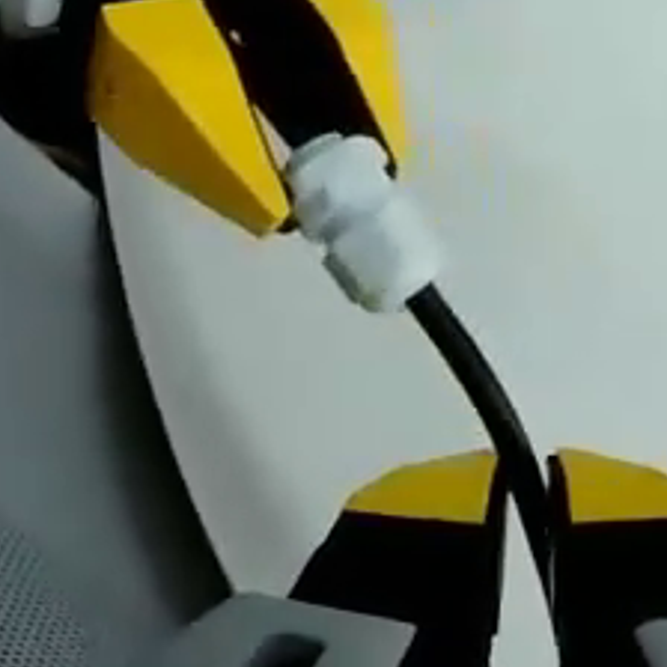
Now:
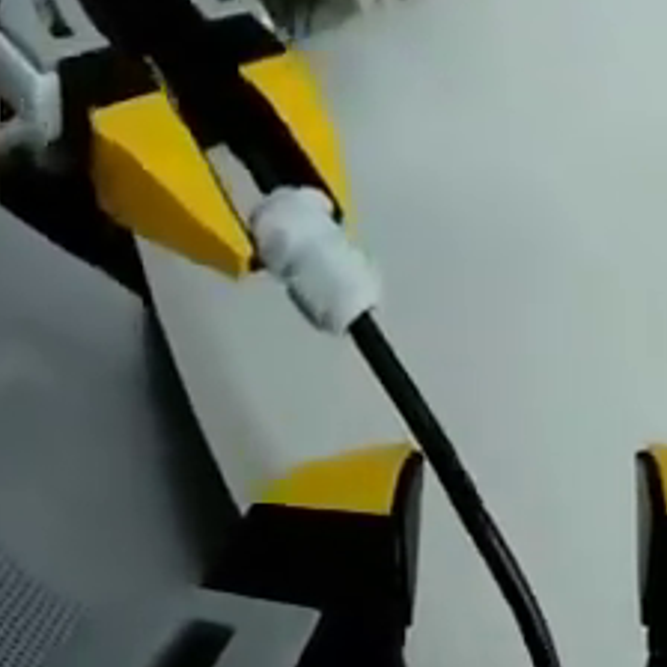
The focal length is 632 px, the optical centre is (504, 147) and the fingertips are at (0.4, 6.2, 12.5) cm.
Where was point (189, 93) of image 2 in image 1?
out of view
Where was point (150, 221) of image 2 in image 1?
[157, 151]
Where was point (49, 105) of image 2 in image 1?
out of view
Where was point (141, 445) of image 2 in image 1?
[80, 357]
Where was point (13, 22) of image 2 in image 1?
out of view
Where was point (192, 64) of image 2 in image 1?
out of view
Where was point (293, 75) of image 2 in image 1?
out of view
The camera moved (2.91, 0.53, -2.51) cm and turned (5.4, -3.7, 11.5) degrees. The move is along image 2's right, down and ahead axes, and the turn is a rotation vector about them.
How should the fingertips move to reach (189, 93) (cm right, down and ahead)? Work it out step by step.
Match in image 1: out of view, so can't triangulate
Estimated depth ≈ 17.2 cm
Right of the camera ≈ -9.5 cm
Down from the camera ≈ -1.6 cm
From the fingertips = (right, down, depth) - fingertips = (-9.5, -1.6, 17.2) - (0.4, 6.2, 12.5) = (-9.9, -7.8, 4.7) cm
Between the fingers? no
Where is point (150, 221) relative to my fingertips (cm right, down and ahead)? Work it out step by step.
Match in image 1: (157, 151)
Lens distortion: too large to triangulate
Estimated depth ≈ 13.2 cm
Right of the camera ≈ -8.4 cm
Down from the camera ≈ 1.8 cm
From the fingertips = (right, down, depth) - fingertips = (-8.4, 1.8, 13.2) - (0.4, 6.2, 12.5) = (-8.8, -4.4, 0.7) cm
Between the fingers? no
